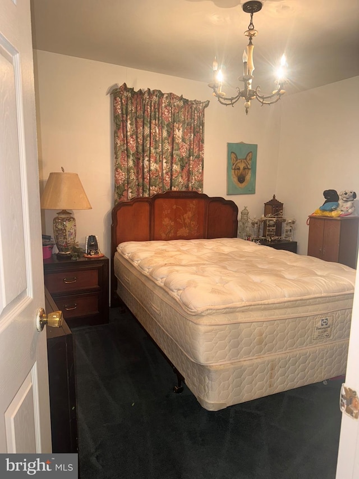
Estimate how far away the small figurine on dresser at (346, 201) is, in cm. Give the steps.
Opposite edges: (348, 190), (345, 216)
Real size: about 28.1 cm
Apparent size = sqrt((348 - 345)^2 + (216 - 190)^2) = 26 px
Focal length: about 320 px
Distance = focal length * real size / apparent size = 320 * 28.1 / 26 = 345.8 cm
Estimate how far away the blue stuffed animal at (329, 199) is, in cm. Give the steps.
Opposite edges: (329, 189), (329, 211)
Real size: about 25.3 cm
Apparent size = 211 - 189 = 22 px
Distance = focal length * real size / apparent size = 320 * 25.3 / 22 = 368.0 cm
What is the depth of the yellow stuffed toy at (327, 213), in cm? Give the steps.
Opposite edges: (312, 212), (341, 214)
Real size: about 32.0 cm
Apparent size = sqrt((341 - 312)^2 + (214 - 212)^2) = 29 px
Distance = focal length * real size / apparent size = 320 * 32.0 / 29 = 353.1 cm
